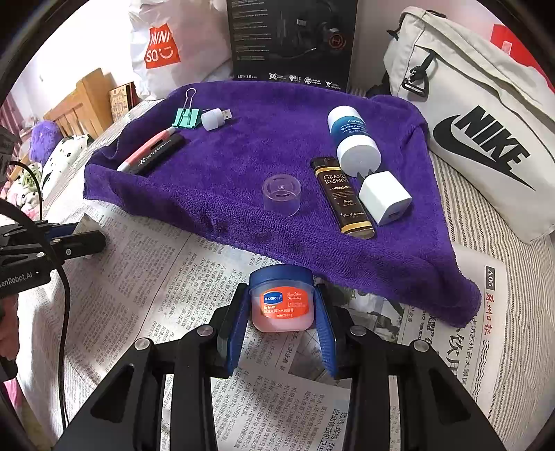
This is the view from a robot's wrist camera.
Which is farther out, the towel at <242, 156> or the teal binder clip at <186, 117>?
teal binder clip
For the white charger cube at <385, 197> and the white USB plug at <212, 118>, which is farther from the camera?
white USB plug
Is the white-and-blue lotion bottle at <352, 138> nearer to the point the photo was taken from than the blue-lidded pink balm jar at <282, 300>? (yes/no)
No
is the camera less than 4 in away from the black Horizon case at <160, 154>
(yes/no)
No
Which is farther from the spot the photo was taken from, the brown tube at <343, 197> or the spot at pixel <258, 291>?
brown tube at <343, 197>
Which is the more distant of the spot at pixel <148, 206> and the spot at pixel <432, 376>?
spot at pixel <148, 206>
Estimate the distance between the camera and the spot at pixel <431, 232>. Report lengths in inches.
4.3
Depth estimate for the spot at pixel <181, 107>, please. Report lengths in inches.
9.7
